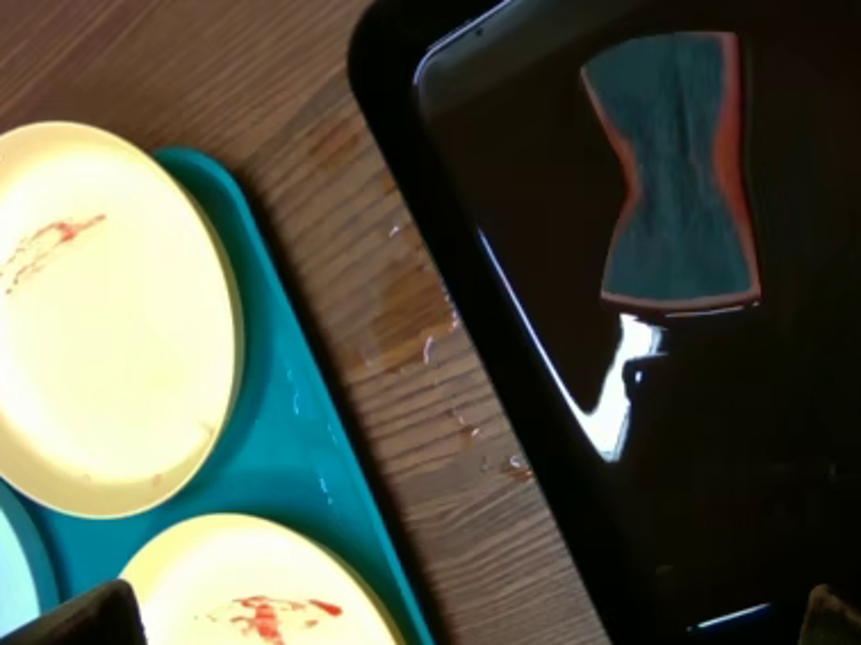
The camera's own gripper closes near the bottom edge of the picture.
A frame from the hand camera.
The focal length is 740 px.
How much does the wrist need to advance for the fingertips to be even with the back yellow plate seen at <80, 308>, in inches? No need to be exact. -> 11
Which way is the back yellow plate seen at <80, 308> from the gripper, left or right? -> left
